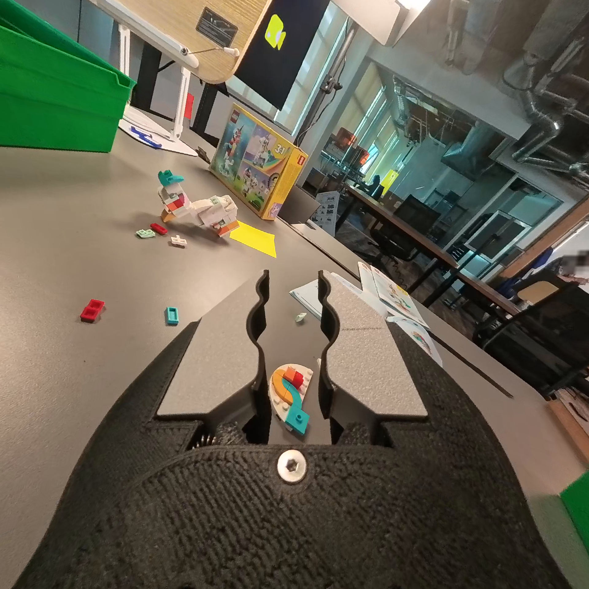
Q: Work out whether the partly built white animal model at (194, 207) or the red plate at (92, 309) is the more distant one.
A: The partly built white animal model.
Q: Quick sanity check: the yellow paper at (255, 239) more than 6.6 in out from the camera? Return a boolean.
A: True
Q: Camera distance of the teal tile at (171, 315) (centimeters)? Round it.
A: Approx. 20 cm.
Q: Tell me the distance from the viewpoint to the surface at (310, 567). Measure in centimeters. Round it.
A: Approx. 4 cm.
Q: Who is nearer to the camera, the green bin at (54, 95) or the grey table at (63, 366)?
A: The grey table.
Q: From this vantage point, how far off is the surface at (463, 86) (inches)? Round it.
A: Approx. 151 in.
